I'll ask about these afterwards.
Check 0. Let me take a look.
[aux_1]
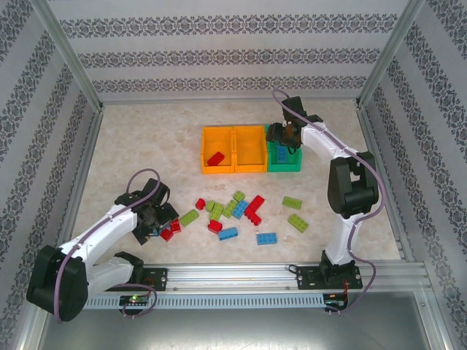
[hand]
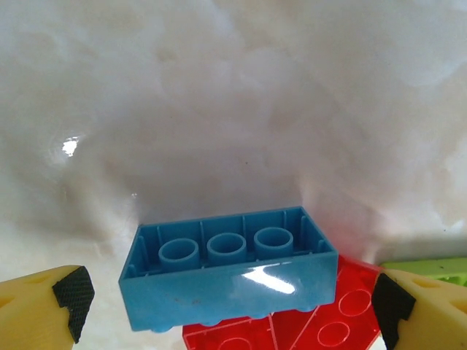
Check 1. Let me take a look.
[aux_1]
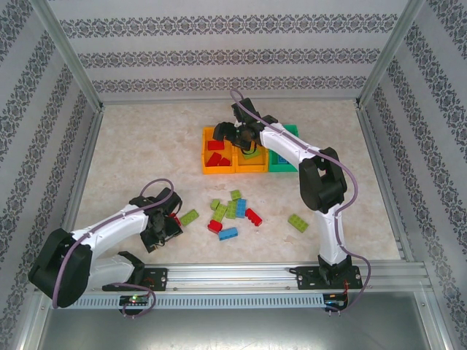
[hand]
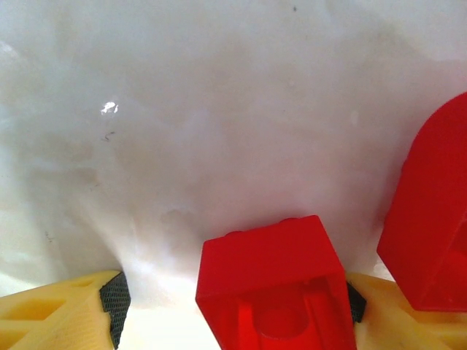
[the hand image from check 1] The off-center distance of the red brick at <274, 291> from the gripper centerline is 0.9 cm right.
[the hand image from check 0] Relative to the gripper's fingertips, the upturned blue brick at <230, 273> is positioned 0.0 cm left, 1.0 cm up and 0.7 cm back.
